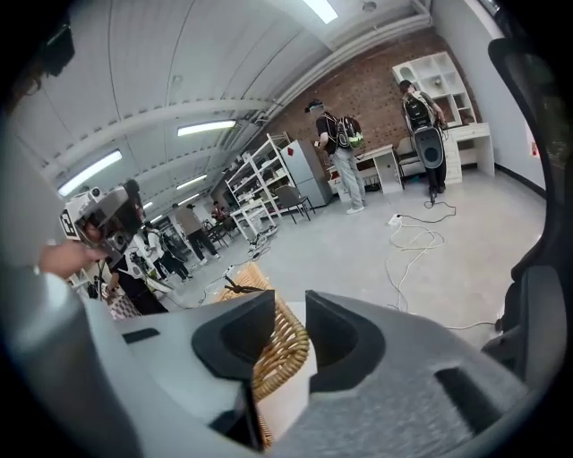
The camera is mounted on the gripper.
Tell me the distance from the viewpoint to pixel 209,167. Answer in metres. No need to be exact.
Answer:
roughly 4.62 metres
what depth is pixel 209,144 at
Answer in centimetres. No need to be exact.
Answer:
roughly 331 centimetres
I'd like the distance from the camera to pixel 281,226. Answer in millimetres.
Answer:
roughly 3083 millimetres
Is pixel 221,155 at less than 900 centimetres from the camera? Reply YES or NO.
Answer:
YES
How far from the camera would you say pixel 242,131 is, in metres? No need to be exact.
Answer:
roughly 3.10 metres
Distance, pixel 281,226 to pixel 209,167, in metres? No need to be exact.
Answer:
roughly 4.05 metres
